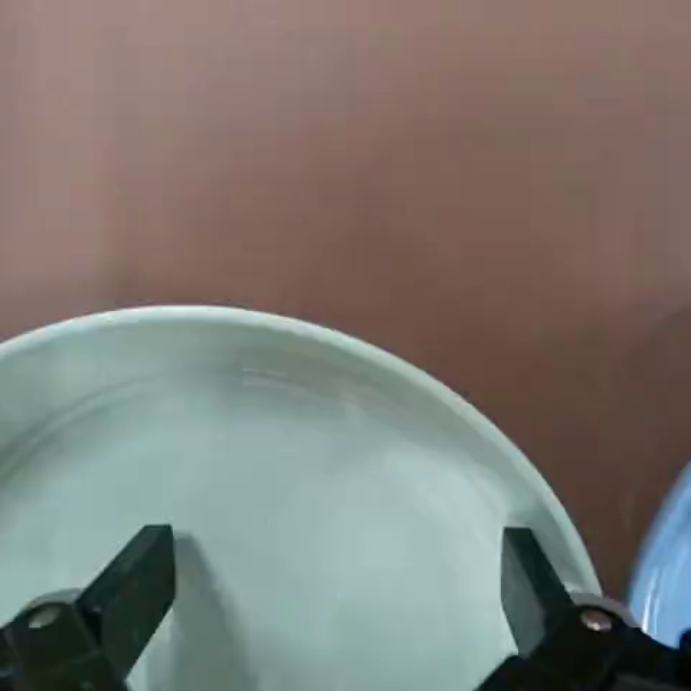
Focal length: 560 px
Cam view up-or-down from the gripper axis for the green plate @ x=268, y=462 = up
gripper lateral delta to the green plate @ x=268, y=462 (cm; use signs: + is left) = +1.8
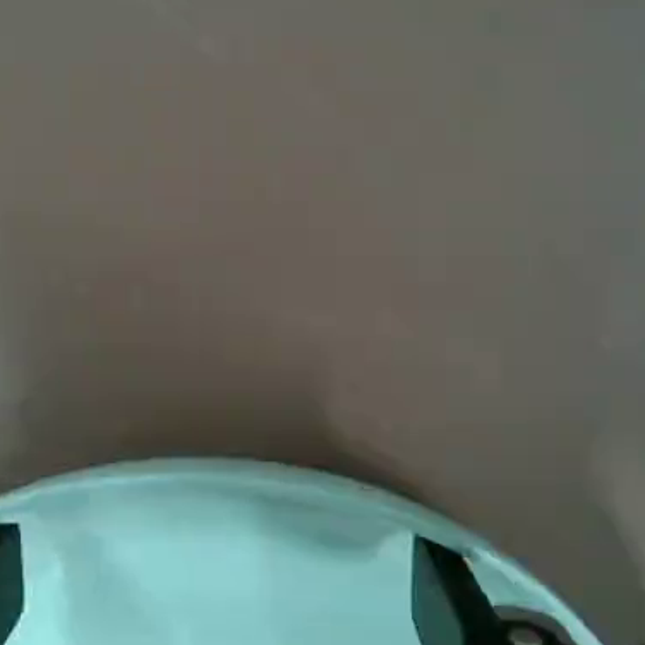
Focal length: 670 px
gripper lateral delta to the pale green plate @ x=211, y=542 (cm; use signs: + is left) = +0.2
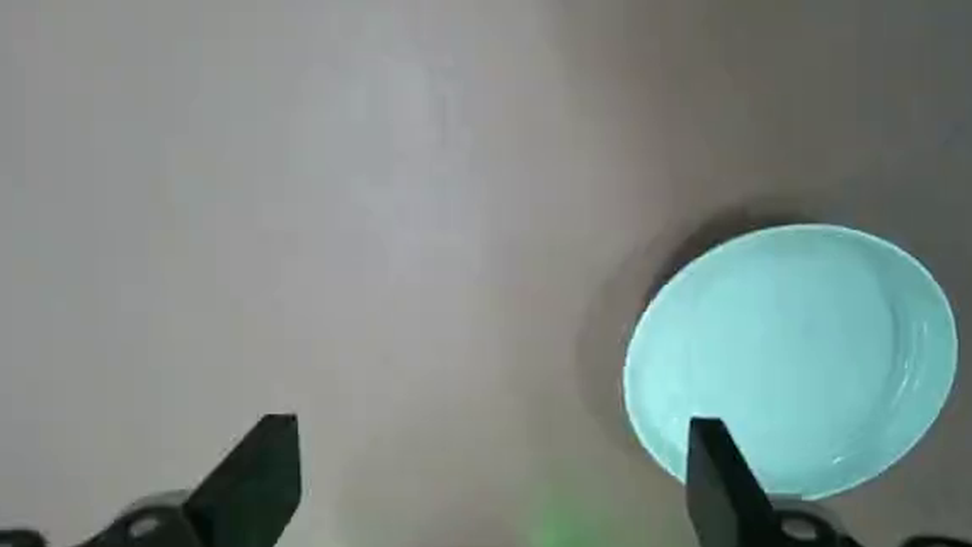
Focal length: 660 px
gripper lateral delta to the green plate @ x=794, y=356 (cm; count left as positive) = -16.8
